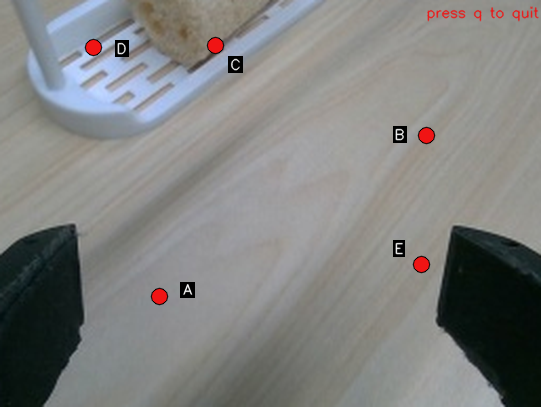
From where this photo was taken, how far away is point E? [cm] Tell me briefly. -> Around 17.0 cm.
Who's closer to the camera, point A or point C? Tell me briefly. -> Point A sits closer.
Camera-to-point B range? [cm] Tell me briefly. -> Around 20.1 cm.
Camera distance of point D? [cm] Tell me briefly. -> Maybe 20.7 cm.
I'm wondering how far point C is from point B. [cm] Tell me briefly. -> Best guess: 9.7 cm.
